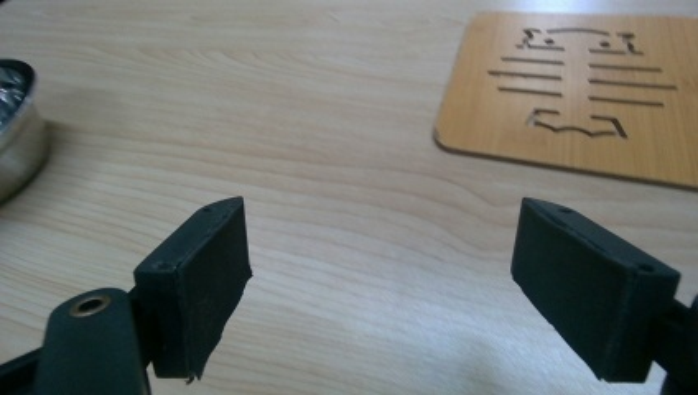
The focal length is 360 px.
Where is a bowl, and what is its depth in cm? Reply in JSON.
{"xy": [17, 130], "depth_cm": 20.7}
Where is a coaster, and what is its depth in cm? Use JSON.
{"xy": [577, 91], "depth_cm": 20.4}
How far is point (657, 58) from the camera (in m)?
0.209
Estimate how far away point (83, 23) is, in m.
0.382
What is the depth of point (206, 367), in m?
0.150
